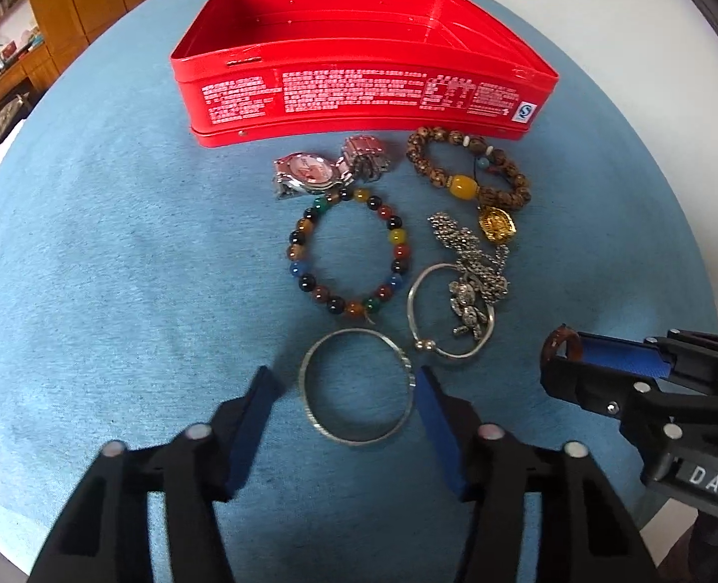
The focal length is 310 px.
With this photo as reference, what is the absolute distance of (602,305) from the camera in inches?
5.54

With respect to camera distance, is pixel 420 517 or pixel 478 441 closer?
pixel 478 441

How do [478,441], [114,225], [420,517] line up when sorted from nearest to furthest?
1. [478,441]
2. [420,517]
3. [114,225]

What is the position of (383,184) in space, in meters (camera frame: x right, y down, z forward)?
(0.013, -0.054, 0.149)

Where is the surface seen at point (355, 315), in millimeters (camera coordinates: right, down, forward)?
(-1, 10, 122)

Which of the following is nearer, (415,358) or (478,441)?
(478,441)

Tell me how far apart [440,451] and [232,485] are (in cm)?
5.9

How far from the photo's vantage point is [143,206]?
0.427ft

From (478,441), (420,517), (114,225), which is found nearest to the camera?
(478,441)

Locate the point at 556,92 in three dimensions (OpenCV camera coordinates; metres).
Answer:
(0.231, -0.231, 0.243)

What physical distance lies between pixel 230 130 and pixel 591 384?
0.653ft

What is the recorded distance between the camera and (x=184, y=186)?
13.7 cm

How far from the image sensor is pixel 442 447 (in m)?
0.08

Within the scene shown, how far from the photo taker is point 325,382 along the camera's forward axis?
112mm

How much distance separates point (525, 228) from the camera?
0.494 ft

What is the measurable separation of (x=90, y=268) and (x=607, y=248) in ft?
1.02

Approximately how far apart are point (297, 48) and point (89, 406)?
18.7 cm

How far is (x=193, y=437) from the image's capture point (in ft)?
0.22

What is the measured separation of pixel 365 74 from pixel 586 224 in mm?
166

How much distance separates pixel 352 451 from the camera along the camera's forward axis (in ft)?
0.34

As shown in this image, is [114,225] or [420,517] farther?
[114,225]

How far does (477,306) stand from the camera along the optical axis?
0.13 m

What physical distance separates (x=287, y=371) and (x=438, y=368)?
0.193ft
